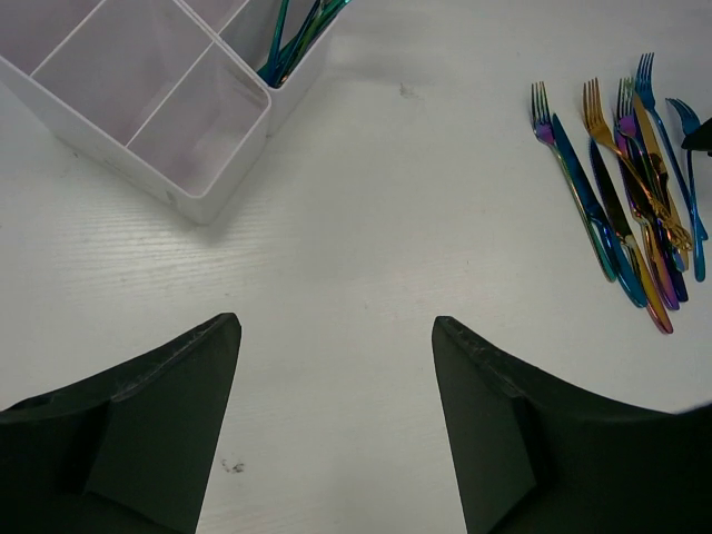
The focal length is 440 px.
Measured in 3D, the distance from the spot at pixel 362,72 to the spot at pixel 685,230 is 37 centimetres.
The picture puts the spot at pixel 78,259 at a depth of 32 centimetres.
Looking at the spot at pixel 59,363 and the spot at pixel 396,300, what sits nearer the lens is the spot at pixel 59,363.
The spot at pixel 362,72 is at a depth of 40 centimetres.
